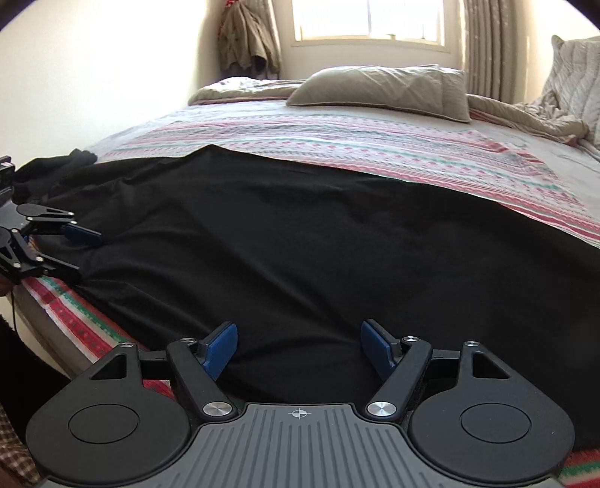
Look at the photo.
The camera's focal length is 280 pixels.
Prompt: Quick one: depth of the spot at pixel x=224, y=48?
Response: Approximately 194.2cm

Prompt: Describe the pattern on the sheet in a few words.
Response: red, white and green stripes

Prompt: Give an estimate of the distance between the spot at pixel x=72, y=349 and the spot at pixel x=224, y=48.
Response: Approximately 273.0cm

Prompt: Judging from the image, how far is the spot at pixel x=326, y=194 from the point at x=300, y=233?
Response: Approximately 7.0cm

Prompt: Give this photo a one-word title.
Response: Bedroom

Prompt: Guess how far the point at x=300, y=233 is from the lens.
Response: Approximately 23.2cm

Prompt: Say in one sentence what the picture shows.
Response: A gripper with blue-tipped fingers is in front of a bed with a black cloth spread over its patterned cover, with a grey pillow and a bright window behind.

